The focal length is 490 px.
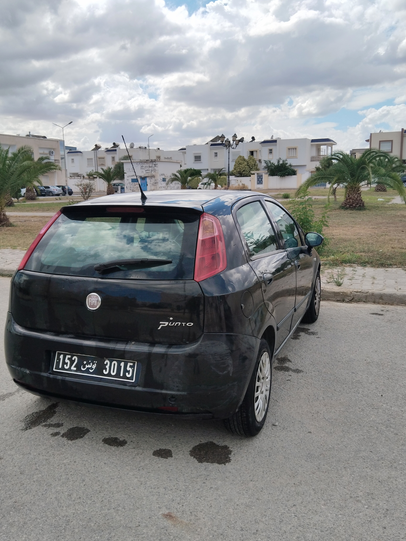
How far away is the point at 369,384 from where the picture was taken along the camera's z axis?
4089 mm

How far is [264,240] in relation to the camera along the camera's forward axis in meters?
3.86

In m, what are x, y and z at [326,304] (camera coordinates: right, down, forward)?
(1.73, 0.47, 6.89)

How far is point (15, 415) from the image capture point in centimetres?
359

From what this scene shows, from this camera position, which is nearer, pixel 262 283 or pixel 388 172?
pixel 262 283

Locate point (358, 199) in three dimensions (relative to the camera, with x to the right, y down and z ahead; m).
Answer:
(7.16, -3.26, 22.82)

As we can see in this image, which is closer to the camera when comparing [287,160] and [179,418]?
[179,418]

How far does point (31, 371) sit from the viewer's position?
3129mm

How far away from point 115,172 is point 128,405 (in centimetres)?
4283

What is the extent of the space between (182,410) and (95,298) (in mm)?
838

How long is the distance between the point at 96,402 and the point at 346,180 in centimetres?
2122

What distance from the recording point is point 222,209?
129 inches

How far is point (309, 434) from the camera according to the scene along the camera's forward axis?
3283 mm

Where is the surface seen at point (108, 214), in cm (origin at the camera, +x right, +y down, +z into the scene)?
(-62, -37, 326)

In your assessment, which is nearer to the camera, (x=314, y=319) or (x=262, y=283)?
(x=262, y=283)

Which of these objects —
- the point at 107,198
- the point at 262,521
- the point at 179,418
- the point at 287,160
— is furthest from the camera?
the point at 287,160

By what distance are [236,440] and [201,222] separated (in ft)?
4.73

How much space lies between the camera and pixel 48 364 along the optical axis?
3083 mm

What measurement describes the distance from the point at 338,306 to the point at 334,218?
43.0 feet

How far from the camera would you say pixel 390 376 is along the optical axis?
427 cm

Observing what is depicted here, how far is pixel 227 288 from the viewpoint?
2899mm

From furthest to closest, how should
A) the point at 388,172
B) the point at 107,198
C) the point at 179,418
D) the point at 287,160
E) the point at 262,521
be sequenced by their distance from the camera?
the point at 287,160, the point at 388,172, the point at 107,198, the point at 179,418, the point at 262,521

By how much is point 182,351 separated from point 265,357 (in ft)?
2.66
